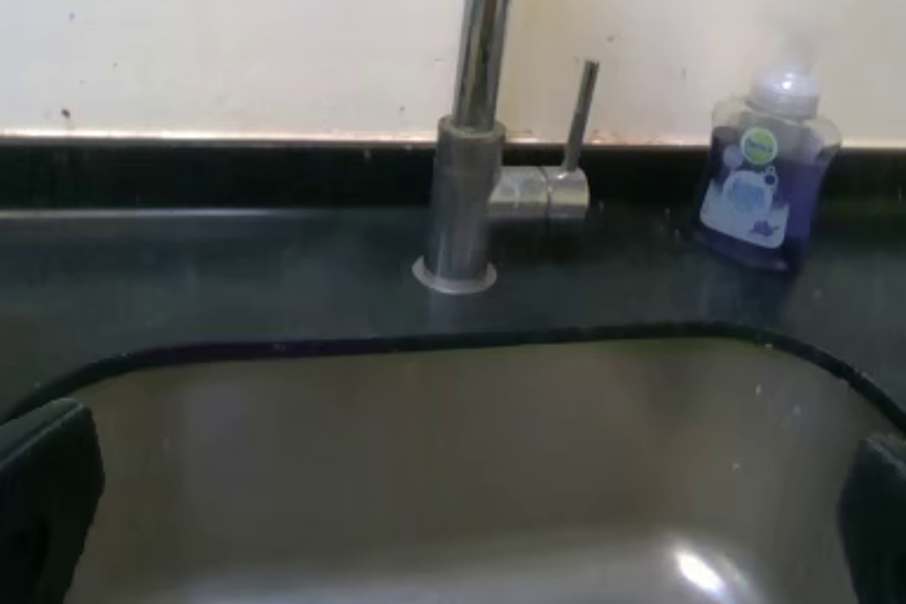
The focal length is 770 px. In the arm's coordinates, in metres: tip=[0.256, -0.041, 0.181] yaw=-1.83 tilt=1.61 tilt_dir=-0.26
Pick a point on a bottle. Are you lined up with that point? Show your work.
Bottle: at (766, 167)
Going straight down, the gripper lands: below the picture
Offset right in the picture ≈ 0.190 m
Offset up in the picture ≈ 0.374 m
Picture right, in the arm's axes = (cos(yaw), sin(yaw)) = (cos(-1.83), sin(-1.83)) = (-0.256, -0.967)
Picture up, in the arm's axes = (-sin(yaw), cos(yaw)) = (0.967, -0.256)
Move = offset right × picture right + offset up × picture up = 0.190 × (-0.256, -0.967) + 0.374 × (0.967, -0.256) = (0.313, -0.279) m
New position = tip + move = (0.256, -0.041) + (0.313, -0.279) = (0.569, -0.320) m
Length of the move = √(0.313² + (-0.279)²) = 0.419 m
Lined up (within 0.02 m)? 0.419 ≥ 0.02, so no
